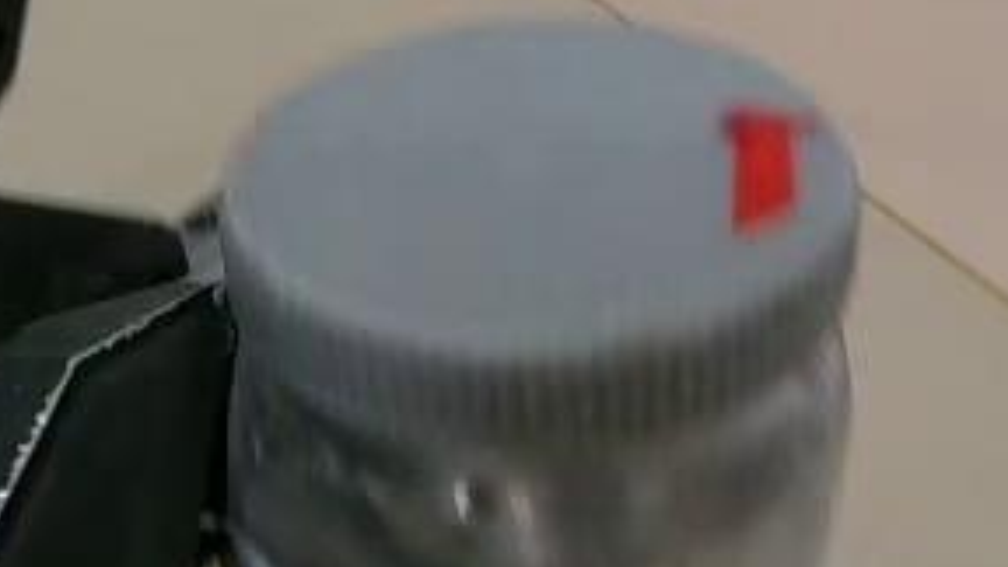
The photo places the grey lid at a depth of 9.4 cm.
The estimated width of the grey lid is 4.4 cm.
